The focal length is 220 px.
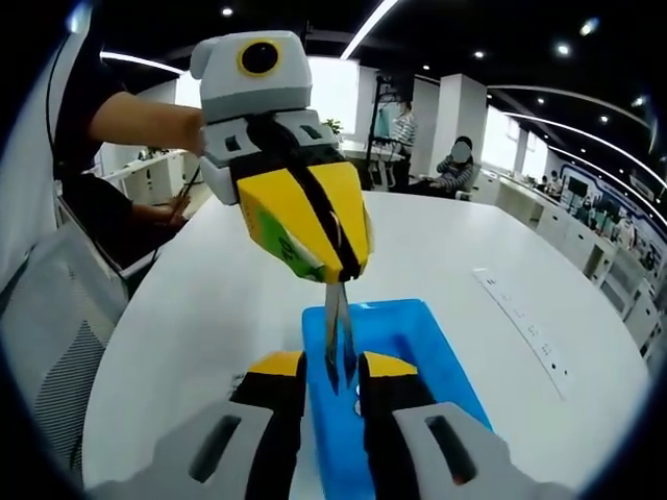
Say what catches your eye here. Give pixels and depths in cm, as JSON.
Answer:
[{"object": "blue container", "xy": [417, 344], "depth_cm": 20.0}]

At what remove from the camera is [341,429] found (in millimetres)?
138

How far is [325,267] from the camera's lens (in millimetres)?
63

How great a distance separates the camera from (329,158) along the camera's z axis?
0.302ft

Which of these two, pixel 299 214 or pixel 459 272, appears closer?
pixel 299 214

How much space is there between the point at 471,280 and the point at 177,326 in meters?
0.442

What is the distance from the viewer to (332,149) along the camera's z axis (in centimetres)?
9.9

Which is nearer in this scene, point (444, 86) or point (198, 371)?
point (198, 371)

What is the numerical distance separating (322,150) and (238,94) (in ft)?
0.239

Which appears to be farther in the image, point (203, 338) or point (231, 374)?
point (203, 338)

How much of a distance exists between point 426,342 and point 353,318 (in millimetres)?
76

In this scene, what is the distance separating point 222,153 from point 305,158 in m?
0.042

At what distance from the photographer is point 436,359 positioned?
168 mm

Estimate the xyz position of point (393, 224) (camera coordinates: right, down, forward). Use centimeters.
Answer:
(13.4, -6.8, 49.0)

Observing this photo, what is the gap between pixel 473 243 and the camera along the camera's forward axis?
45.3 centimetres

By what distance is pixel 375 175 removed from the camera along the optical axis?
2167 mm

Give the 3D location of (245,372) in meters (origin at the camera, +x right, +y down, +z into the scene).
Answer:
(-0.085, 0.113, 0.176)

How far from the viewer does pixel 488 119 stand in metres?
3.295
